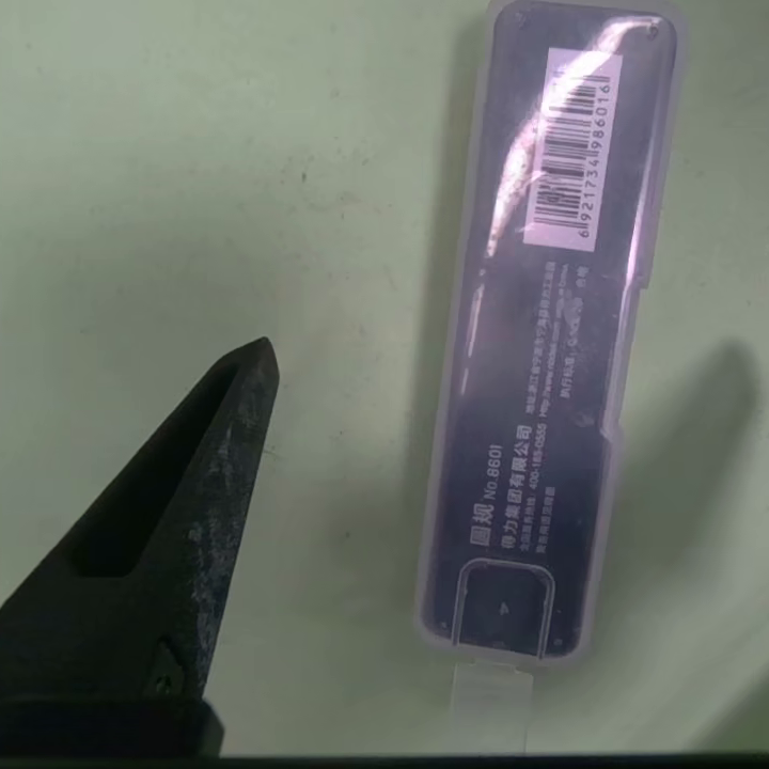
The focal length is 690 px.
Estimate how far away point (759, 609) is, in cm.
14.8
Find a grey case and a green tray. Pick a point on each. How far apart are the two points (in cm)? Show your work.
Grey case: pixel (545, 342), depth ≈ 12.8 cm
Green tray: pixel (11, 214), depth ≈ 14.5 cm
Offset across the image ≈ 11.6 cm
Depth offset = 14.5 - 12.8 = 1.7 cm
Straight-line distance = √(offset across the image² + depth offset²) = √(11.6² + 1.7²) = 11.7 cm
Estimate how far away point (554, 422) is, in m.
0.13
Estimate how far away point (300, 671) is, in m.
0.16
